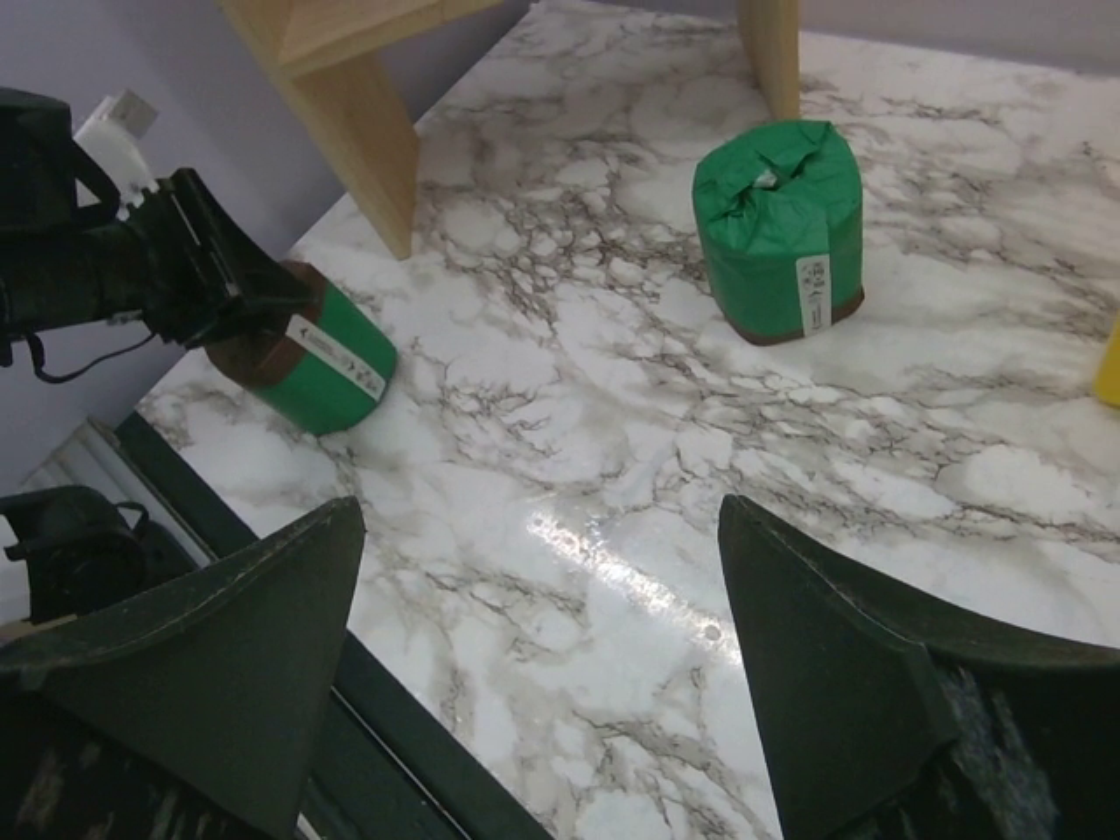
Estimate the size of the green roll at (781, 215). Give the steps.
Actual span ≈ 14.8 cm
Edges: (761, 127), (809, 335)
Apparent span = √((809 − 761)² + (335 − 127)²) = 213 px
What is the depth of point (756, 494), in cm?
46.1
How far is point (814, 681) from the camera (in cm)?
9.3
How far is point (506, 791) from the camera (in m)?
0.417
